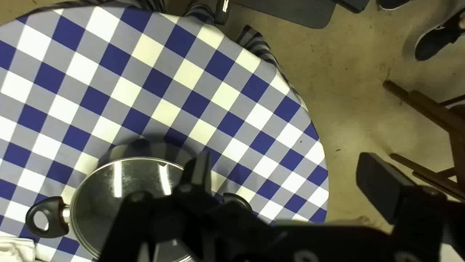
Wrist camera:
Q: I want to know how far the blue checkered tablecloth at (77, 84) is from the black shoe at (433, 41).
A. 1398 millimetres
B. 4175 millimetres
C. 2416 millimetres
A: A
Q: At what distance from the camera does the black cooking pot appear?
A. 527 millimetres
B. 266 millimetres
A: A
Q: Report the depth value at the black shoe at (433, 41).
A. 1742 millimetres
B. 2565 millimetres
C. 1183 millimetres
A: C
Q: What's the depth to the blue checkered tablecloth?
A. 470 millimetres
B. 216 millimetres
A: A
